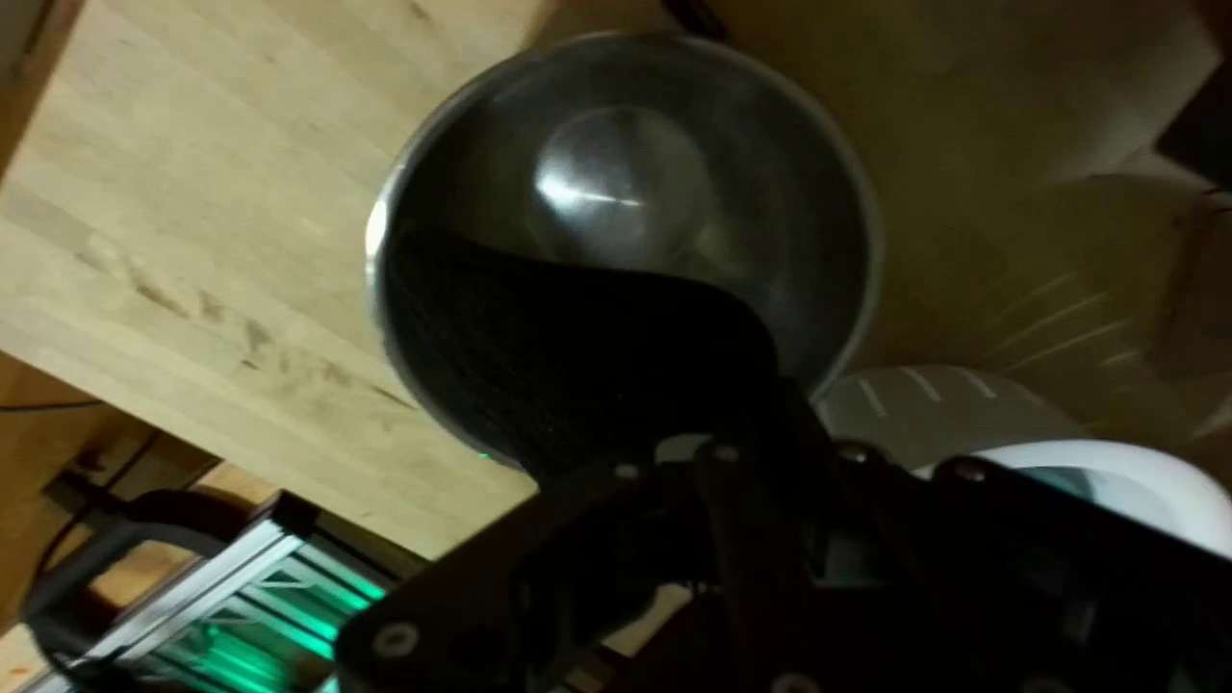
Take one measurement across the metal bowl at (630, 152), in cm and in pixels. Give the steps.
True size ~ 19.9 cm
Opposite edges: (368, 226), (875, 210)
Size in pixels = sqrt((875 - 368)**2 + (226 - 210)**2) = 507 px
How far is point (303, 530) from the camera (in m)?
0.59
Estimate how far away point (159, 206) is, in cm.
38.4
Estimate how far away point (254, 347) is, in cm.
43.7
